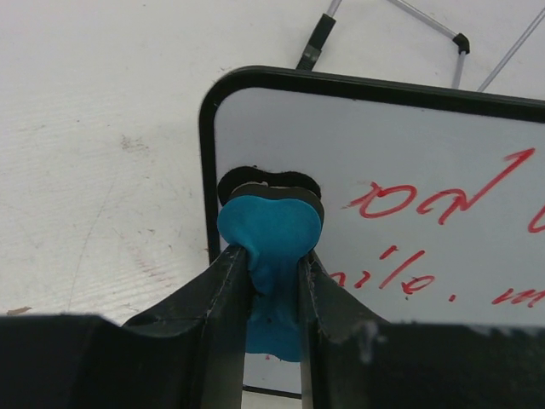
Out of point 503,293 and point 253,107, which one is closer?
point 253,107

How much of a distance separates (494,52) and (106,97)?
1.356ft

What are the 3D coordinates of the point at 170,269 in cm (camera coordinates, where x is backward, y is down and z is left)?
(-25.8, 4.5, 7.0)

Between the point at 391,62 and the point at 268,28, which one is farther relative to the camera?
the point at 391,62

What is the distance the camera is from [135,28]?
305 millimetres

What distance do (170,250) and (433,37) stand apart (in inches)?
13.79

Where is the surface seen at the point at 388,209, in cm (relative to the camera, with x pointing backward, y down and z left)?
(-13.7, 0.2, -4.4)

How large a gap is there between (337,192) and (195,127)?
0.187 metres

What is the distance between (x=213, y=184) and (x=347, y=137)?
5.4cm

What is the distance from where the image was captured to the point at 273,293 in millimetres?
133

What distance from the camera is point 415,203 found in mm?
134

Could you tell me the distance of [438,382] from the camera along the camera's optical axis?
0.099 feet

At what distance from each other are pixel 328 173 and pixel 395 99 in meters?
0.034

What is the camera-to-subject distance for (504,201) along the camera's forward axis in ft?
0.418

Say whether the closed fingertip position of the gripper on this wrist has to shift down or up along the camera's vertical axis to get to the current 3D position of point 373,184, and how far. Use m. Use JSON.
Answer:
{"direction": "up", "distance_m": 0.026}

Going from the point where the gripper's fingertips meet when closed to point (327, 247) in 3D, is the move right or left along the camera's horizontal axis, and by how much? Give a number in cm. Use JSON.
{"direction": "right", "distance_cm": 2.2}

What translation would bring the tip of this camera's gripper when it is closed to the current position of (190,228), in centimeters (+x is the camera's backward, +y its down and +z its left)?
(-12.0, -0.1, 6.0)

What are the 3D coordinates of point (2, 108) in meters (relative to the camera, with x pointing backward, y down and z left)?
(-0.261, -0.066, 0.187)

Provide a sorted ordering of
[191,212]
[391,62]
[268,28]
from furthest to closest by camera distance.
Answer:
[391,62]
[268,28]
[191,212]

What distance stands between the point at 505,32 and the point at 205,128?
461mm

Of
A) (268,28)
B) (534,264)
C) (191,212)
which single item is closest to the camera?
(534,264)

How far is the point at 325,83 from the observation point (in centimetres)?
11.3

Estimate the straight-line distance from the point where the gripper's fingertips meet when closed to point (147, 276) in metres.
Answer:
0.138

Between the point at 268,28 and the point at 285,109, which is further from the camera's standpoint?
the point at 268,28

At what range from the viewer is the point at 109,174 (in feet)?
0.874

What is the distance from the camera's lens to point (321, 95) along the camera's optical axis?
0.379 ft

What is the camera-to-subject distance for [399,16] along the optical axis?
0.389m
